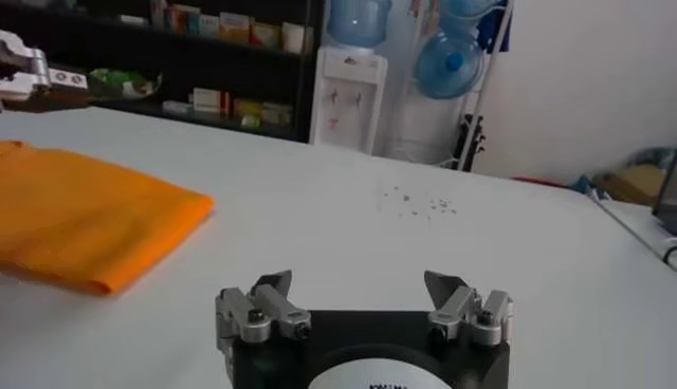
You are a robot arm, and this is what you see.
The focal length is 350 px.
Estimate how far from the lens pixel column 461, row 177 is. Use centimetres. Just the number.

62.0

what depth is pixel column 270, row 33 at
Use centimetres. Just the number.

167.1

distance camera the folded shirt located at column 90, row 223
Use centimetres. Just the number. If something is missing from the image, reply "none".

34.5

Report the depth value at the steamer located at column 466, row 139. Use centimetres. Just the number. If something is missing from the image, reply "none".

none

